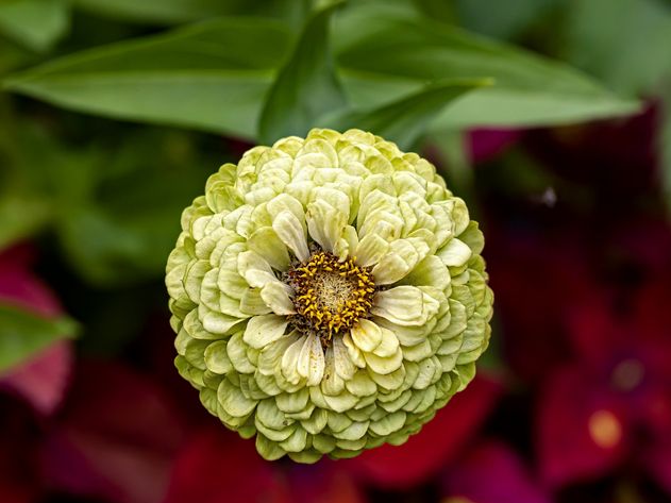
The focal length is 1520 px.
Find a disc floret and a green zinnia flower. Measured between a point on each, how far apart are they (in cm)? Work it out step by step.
Disc floret: at (330, 295), depth ~ 30.6 cm
Green zinnia flower: at (329, 296), depth ~ 30.6 cm
Gap in the image plane ~ 0.0 cm
Depth gap = 30.6 - 30.6 = 0.0 cm
Straight-line distance = sqrt(gap in the image plane**2 + depth gap**2) = sqrt(0.0**2 + 0.0**2) = 0.0 cm
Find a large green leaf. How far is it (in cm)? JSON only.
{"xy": [469, 59], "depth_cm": 39.5}
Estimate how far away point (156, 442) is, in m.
0.47
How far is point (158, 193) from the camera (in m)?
0.44
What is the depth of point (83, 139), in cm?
48.4
